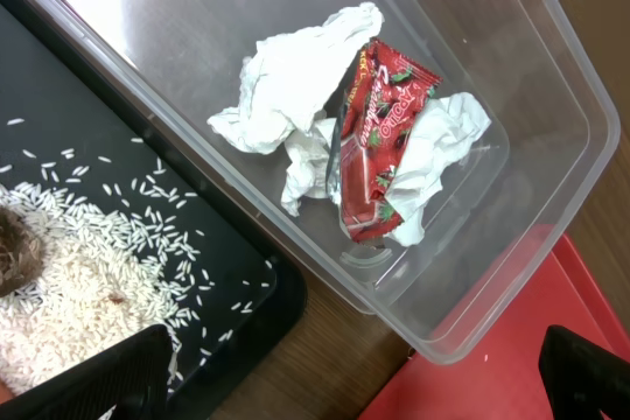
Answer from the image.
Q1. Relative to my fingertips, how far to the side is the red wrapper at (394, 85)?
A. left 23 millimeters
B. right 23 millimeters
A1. B

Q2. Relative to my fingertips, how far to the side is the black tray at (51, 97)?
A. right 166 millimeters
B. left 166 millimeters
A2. B

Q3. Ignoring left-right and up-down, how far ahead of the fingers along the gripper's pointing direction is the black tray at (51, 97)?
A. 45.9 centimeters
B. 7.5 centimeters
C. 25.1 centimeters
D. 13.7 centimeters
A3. D

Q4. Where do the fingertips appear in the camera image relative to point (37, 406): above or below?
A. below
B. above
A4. B

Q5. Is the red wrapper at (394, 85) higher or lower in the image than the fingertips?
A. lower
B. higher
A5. B

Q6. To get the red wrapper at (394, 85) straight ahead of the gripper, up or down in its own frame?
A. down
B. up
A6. B

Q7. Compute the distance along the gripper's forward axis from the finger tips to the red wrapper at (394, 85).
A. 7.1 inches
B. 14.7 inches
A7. A

